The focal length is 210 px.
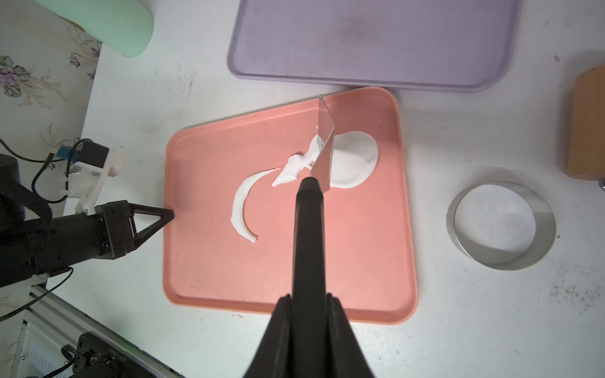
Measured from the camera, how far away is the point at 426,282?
24.4 centimetres

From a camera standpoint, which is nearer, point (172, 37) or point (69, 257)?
point (69, 257)

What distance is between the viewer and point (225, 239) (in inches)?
13.03

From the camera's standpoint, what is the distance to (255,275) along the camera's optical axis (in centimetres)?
30.9

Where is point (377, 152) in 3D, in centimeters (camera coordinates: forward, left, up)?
(27.3, -9.3, 4.2)

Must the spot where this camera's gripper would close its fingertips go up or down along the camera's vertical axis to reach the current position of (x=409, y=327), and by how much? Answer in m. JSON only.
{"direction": "down", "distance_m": 0.099}

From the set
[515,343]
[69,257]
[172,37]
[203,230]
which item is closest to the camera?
[515,343]

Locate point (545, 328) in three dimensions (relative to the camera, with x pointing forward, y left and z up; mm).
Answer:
(209, -237, -129)

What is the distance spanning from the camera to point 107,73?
1.548 feet

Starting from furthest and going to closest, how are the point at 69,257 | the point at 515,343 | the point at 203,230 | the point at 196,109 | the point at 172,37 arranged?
the point at 172,37 > the point at 196,109 > the point at 203,230 > the point at 69,257 > the point at 515,343

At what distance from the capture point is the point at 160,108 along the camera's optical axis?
408mm

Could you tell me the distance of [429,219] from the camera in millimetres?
249

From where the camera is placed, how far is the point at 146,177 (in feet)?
1.316

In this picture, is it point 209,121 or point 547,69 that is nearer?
point 547,69

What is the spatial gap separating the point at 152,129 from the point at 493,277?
564mm

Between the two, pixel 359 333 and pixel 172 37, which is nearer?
pixel 359 333

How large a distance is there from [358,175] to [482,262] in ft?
0.516

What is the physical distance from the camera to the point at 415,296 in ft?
0.793

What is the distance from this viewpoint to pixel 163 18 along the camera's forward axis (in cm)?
43.2

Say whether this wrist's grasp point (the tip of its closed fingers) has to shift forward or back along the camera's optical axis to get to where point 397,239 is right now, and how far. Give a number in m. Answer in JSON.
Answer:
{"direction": "forward", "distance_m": 0.160}

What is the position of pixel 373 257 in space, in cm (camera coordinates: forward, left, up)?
(26.2, -8.5, -8.0)

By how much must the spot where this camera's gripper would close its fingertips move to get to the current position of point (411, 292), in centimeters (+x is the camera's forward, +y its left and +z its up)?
(15.2, -12.3, -6.3)

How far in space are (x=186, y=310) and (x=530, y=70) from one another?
54.8cm

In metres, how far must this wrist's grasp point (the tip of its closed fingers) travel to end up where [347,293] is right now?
0.195

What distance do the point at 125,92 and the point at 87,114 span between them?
0.423 ft

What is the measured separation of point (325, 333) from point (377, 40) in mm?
332

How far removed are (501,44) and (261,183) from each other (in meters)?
0.336
